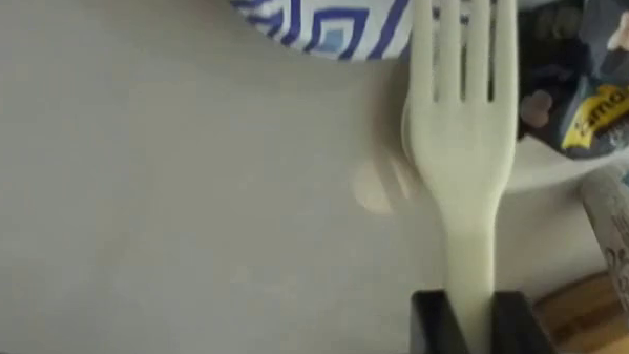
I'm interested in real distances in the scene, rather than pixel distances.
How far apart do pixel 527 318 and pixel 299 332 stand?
0.545 meters

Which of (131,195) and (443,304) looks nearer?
(443,304)

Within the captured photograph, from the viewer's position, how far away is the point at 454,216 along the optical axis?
0.170m

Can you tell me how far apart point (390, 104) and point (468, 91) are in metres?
0.270

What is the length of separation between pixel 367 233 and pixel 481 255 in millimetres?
400

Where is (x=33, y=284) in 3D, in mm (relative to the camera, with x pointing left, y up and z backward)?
(174, -67, -479)

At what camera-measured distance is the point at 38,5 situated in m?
0.320

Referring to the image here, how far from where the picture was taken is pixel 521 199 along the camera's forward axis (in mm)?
594

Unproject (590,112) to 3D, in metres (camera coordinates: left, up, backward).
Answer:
(-0.148, 0.034, -0.414)

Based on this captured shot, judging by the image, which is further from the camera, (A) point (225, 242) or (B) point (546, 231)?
(B) point (546, 231)

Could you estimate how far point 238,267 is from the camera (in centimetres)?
54.6

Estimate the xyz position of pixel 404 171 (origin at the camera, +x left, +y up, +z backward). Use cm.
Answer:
(-6.0, 0.3, -51.4)

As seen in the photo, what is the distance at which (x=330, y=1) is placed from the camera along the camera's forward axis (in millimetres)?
324

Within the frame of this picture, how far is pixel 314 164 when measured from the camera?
47.3cm

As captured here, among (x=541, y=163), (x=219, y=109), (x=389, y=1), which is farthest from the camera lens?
(x=541, y=163)

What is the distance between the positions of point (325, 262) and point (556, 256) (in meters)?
0.259

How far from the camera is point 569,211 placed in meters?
0.640

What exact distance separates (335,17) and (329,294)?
1.146 feet

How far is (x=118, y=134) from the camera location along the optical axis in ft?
1.296

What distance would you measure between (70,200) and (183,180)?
0.203 ft

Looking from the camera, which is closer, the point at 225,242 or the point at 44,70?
the point at 44,70

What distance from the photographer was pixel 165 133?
0.407 meters

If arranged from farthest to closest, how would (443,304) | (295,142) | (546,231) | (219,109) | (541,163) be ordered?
(546,231), (541,163), (295,142), (219,109), (443,304)
